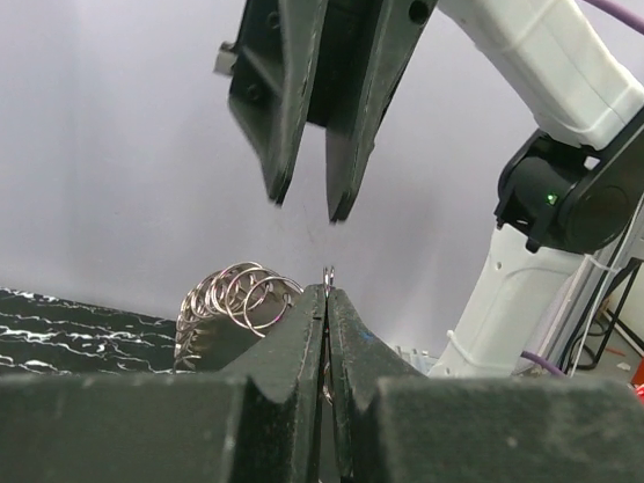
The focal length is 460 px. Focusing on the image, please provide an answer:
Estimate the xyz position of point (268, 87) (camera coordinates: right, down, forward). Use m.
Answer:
(-0.022, -0.062, 0.184)

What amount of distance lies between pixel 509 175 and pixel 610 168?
8.5cm

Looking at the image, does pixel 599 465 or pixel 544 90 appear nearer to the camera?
pixel 599 465

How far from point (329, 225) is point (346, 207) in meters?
0.543

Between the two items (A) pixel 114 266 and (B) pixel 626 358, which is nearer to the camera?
(A) pixel 114 266

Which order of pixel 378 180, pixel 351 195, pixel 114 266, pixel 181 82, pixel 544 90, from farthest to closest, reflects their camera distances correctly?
pixel 114 266, pixel 378 180, pixel 181 82, pixel 544 90, pixel 351 195

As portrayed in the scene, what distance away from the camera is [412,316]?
2.501ft

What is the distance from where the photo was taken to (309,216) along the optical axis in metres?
0.687

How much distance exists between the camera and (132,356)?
63.6 centimetres

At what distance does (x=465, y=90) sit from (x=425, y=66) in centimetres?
6.4

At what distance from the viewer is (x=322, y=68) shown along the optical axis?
19.8 centimetres

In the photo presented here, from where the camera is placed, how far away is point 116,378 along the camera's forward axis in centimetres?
3.4

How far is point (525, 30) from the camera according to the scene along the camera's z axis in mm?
288

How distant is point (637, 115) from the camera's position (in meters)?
0.324

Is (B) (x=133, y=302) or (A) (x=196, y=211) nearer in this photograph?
(A) (x=196, y=211)

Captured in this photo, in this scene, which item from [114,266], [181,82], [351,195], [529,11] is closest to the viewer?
[351,195]

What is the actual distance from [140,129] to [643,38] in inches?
27.19

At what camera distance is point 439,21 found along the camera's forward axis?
0.581m

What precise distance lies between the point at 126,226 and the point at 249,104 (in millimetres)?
577

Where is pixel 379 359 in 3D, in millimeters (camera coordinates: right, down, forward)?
(11, 22, 84)

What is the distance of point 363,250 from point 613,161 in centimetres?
42.1

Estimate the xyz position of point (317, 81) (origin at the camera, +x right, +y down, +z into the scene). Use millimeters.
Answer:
(-2, -71, 201)

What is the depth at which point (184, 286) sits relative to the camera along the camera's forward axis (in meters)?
0.736
